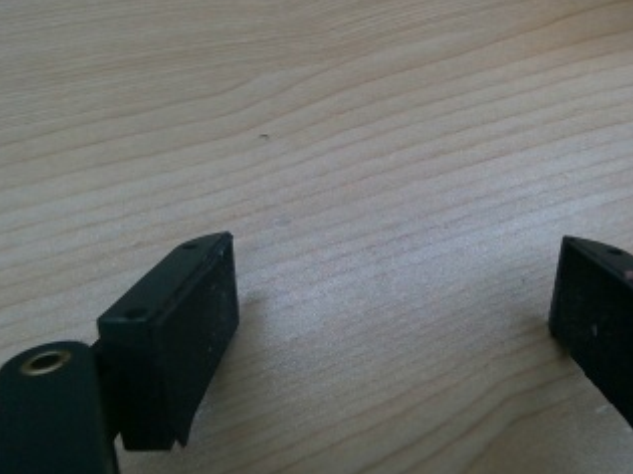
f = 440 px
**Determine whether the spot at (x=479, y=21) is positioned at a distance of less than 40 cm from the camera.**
Yep

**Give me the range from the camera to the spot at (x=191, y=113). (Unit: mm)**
Close to 139 mm.

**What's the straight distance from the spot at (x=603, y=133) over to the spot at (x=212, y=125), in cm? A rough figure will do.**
~12 cm

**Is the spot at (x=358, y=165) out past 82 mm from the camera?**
Yep

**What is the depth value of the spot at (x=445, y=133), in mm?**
I'd say 129 mm.

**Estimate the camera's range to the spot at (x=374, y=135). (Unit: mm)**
Estimated at 130 mm.

